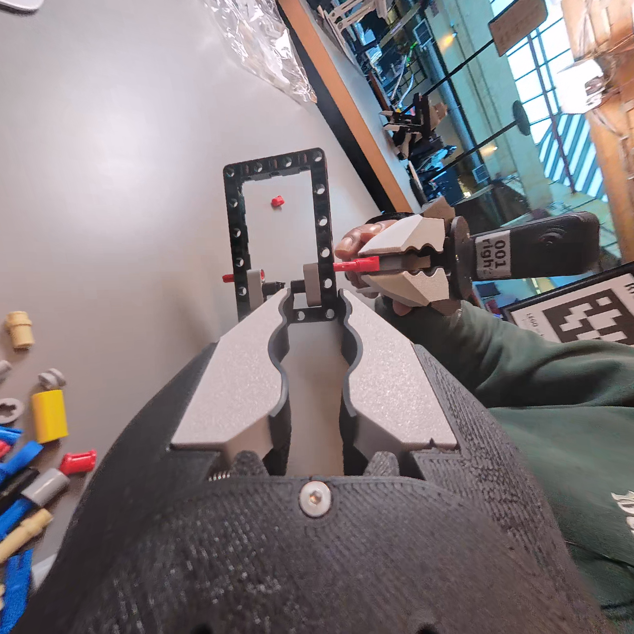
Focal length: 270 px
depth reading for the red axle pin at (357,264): 14.8 cm
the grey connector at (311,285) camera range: 14.0 cm
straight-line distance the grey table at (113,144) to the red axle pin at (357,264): 15.6 cm
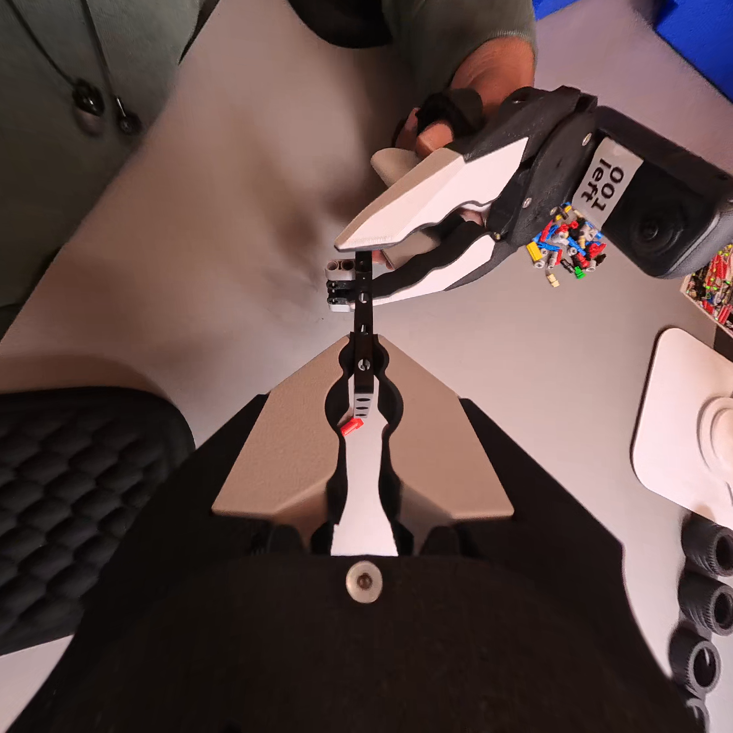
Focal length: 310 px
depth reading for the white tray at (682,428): 30.5 cm
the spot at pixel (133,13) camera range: 16.3 cm
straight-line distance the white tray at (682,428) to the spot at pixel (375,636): 40.8 cm
